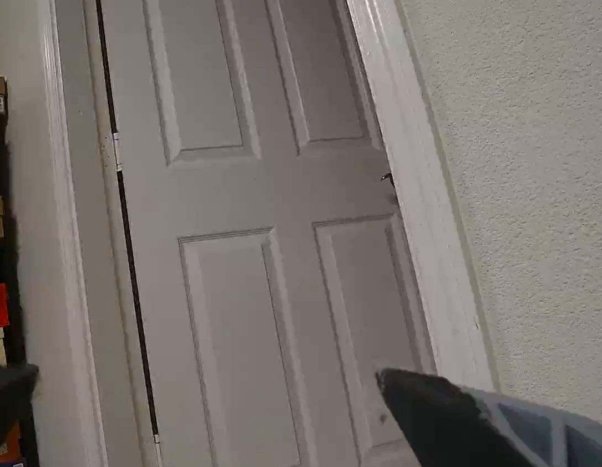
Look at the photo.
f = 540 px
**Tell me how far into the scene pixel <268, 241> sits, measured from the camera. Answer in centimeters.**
133.0 cm.

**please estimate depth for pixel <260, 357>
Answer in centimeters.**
125.7 cm.

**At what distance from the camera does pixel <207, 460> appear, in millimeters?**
1168 mm.

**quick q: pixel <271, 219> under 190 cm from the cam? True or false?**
True.

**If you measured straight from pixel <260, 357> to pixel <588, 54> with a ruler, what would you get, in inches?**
37.4 in.

